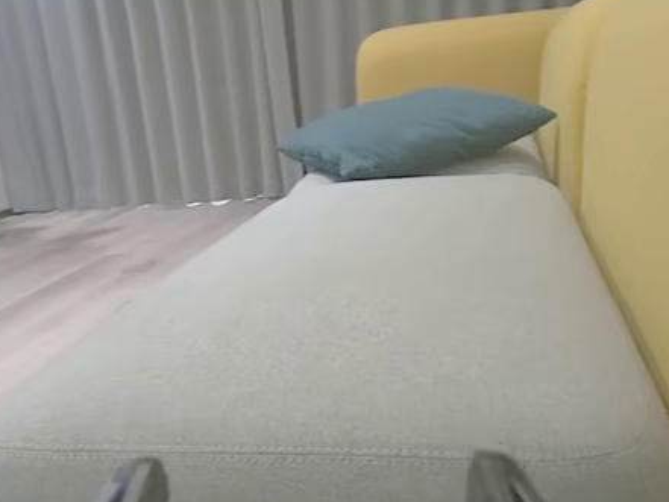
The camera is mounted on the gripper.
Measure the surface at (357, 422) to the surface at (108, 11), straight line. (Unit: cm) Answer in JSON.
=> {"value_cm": 373.7}
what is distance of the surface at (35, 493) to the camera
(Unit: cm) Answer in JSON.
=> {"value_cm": 52.9}
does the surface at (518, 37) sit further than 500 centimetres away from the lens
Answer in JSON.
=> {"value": false}
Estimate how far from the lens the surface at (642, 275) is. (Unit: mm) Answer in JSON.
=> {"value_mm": 735}
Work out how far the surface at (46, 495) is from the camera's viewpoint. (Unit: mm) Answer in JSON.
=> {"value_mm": 526}
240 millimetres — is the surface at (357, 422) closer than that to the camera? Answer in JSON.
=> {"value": false}
